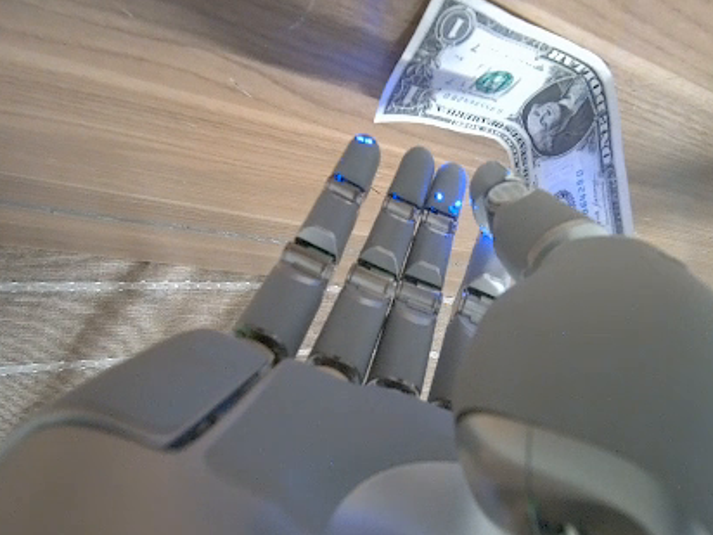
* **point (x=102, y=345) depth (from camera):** 66.3 centimetres.
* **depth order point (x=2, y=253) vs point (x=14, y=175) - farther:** Point (x=2, y=253).
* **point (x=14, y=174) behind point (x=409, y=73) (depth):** 18.4 centimetres.
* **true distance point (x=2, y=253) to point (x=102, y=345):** 17.3 centimetres.
